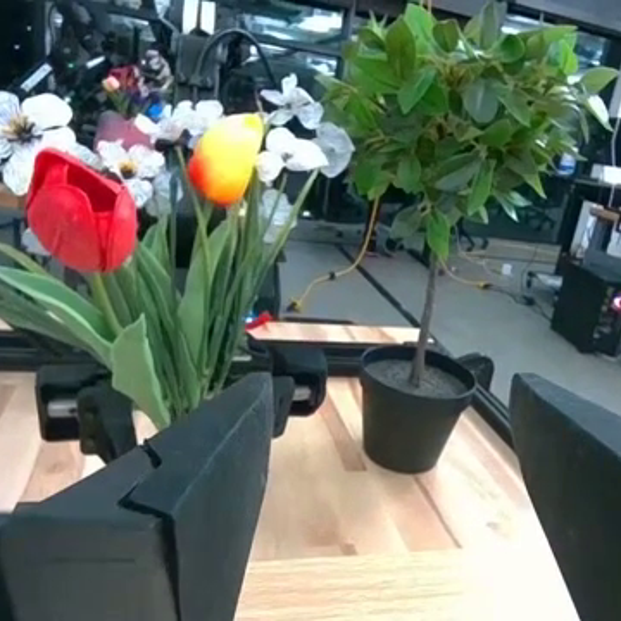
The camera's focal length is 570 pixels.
In the end effector frame, the vertical misalignment between the approach axis and the yellow tulip at pixel (223, 190) is 1 centimeter up.
Moving straight along its axis, the tool tip reaches the level of the yellow tulip at pixel (223, 190) after 18 centimeters.
For alignment with the yellow tulip at pixel (223, 190), the direction of travel is left.
